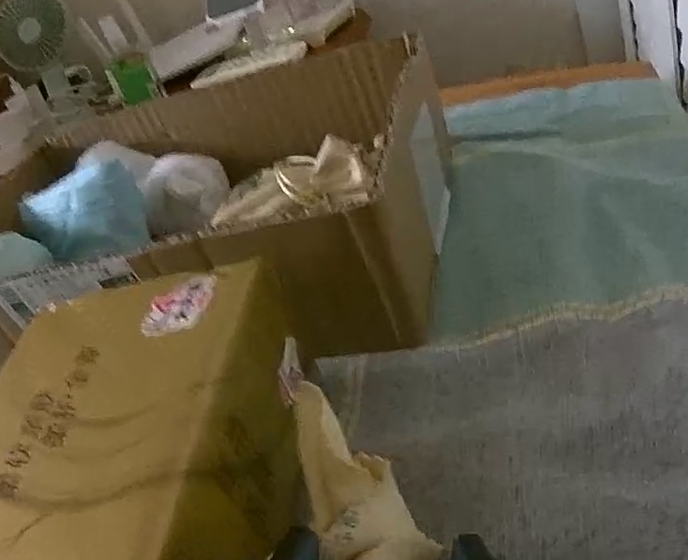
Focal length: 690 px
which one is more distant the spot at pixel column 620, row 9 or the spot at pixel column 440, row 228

The spot at pixel column 620, row 9 is deeper.

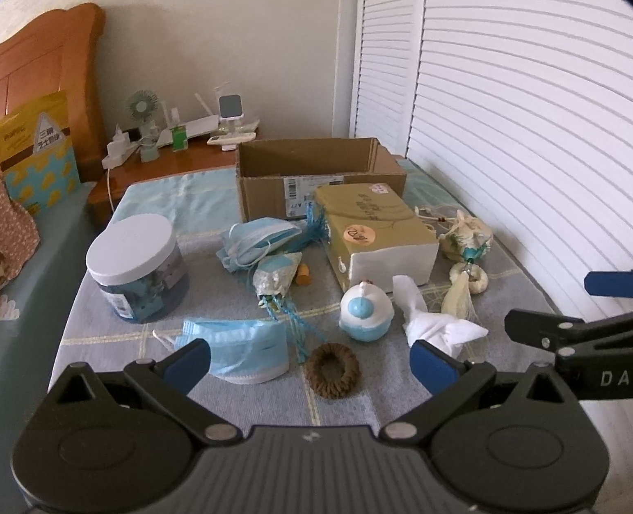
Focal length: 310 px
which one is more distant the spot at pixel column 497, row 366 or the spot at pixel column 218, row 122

The spot at pixel column 218, row 122 is deeper.

